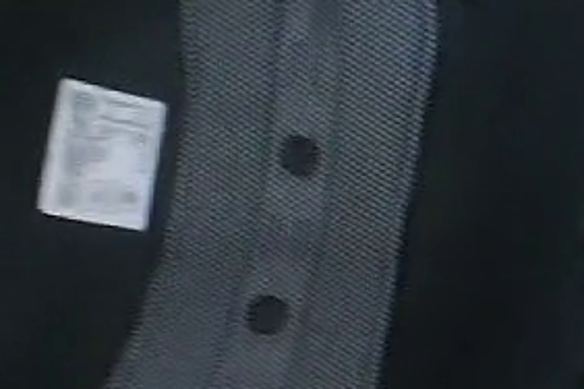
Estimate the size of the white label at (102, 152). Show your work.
Actual size ≈ 4.0 cm
Edge pixels: (90, 221), (114, 91)
Size in pixels = √((114 - 90)² + (221 - 91)²) = 132 px
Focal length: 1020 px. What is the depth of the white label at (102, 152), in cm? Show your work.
Distance from the camera = focal length · actual size / size in pixels = 1020 · 4.0 / 132 = 30.9 cm
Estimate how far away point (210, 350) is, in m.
0.294
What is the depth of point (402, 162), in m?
0.302
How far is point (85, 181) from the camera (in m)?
0.302
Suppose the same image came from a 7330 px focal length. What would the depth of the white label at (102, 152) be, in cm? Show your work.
Distance from the camera = focal length · actual size / size in pixels = 7330 · 4.0 / 132 = 222.1 cm
